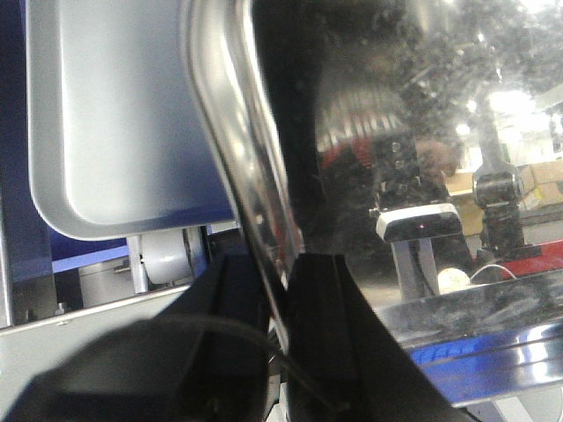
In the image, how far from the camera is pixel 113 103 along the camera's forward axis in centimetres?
24.3

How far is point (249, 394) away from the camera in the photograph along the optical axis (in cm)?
7.5

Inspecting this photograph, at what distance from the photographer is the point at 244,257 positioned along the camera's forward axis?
11.0cm

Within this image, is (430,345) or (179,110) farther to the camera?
(179,110)

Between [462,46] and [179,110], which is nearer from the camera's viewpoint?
[462,46]

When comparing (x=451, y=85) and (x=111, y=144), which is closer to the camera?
(x=451, y=85)

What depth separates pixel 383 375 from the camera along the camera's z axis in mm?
69

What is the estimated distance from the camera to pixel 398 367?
0.235 feet

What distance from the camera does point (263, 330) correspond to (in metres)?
0.084

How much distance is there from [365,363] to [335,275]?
0.100 ft

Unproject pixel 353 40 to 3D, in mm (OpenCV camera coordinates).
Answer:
(29, -54, 155)

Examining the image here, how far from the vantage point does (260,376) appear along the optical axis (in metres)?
0.076

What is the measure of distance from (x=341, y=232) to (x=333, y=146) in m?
0.034

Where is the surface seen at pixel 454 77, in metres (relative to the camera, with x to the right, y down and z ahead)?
(0.067, -0.042, 0.161)

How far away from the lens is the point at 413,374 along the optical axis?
7.0 centimetres

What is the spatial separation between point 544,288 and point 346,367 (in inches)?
6.22

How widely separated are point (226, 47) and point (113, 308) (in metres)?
0.190

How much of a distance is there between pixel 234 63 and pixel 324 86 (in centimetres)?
3.3

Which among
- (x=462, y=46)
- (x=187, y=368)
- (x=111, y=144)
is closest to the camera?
(x=187, y=368)

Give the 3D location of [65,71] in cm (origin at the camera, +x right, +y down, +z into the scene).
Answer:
(-11.3, -6.6, 24.1)

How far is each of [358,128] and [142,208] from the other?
13.6cm

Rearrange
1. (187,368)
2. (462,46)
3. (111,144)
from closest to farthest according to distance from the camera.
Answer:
(187,368), (462,46), (111,144)

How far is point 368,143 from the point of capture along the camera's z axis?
0.532ft
